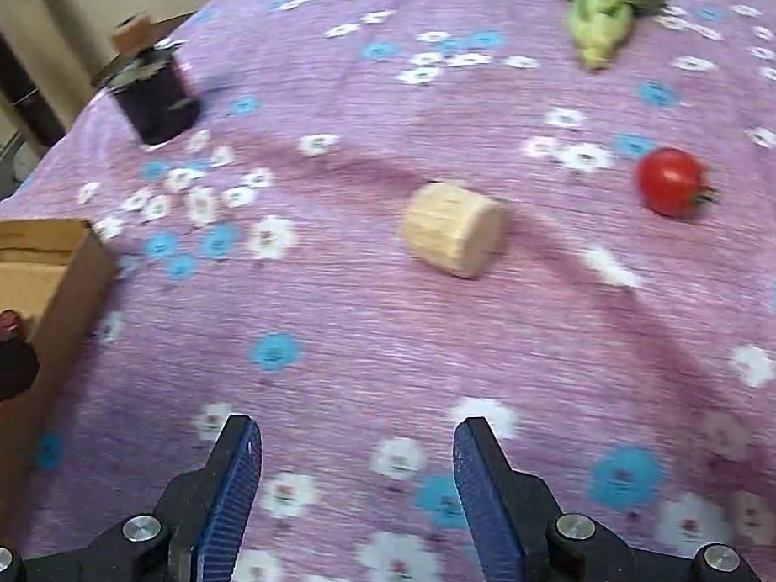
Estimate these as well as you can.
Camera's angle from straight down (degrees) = 38
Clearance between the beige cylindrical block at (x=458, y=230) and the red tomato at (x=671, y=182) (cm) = 6.3
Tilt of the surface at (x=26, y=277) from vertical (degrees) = 84
